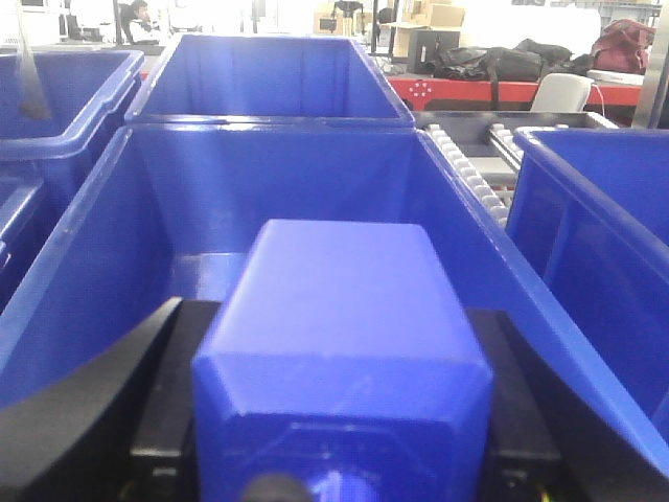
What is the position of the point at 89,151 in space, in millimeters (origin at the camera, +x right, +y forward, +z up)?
(-224, 504, 74)

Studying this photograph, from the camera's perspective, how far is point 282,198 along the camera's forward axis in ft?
2.05

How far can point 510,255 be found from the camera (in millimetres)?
396

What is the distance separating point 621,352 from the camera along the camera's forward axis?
454 mm

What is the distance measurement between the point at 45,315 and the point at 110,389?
0.958 feet

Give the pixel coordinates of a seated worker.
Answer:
(139, 16)

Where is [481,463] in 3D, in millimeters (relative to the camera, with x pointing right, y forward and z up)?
(23, 74, -34)

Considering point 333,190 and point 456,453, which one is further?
point 333,190

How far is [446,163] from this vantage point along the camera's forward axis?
532 mm

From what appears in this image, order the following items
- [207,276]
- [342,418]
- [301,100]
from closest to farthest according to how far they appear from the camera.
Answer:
[342,418] < [207,276] < [301,100]

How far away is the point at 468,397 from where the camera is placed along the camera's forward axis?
2.74 inches

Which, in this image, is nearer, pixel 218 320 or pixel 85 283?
pixel 218 320

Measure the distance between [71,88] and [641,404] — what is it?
2.567ft

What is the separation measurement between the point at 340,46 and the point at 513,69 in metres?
1.49

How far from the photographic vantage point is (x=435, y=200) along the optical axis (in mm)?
532

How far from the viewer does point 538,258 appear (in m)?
0.59

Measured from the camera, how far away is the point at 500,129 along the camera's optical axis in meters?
1.04

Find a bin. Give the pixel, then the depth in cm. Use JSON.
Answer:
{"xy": [93, 263], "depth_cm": 42.0}
